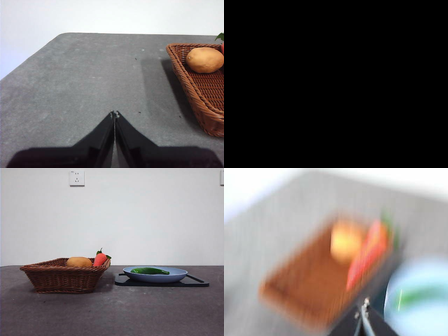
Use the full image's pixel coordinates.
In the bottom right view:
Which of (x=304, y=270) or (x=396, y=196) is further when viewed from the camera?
(x=396, y=196)

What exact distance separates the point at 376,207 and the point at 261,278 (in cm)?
38.8

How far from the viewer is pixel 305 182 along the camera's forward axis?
1004mm

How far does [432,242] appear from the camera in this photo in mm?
675

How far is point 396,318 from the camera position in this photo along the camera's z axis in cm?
52.9

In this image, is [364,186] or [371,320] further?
[364,186]

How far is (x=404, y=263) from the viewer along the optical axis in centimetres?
64.3

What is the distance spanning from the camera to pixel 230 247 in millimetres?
818

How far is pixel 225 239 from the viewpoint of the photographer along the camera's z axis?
2.797 feet

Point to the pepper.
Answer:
[423,294]

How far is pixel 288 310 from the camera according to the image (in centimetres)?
53.8

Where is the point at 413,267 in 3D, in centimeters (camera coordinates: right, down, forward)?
(17.9, 3.5, 61.4)

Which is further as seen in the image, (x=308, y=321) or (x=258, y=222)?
(x=258, y=222)

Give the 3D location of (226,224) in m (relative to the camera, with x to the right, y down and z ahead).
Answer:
(-0.345, -0.086, 0.907)

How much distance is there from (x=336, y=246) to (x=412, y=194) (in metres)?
0.339

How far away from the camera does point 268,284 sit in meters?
0.607

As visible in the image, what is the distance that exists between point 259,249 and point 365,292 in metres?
0.349

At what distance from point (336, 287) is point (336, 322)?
0.285ft
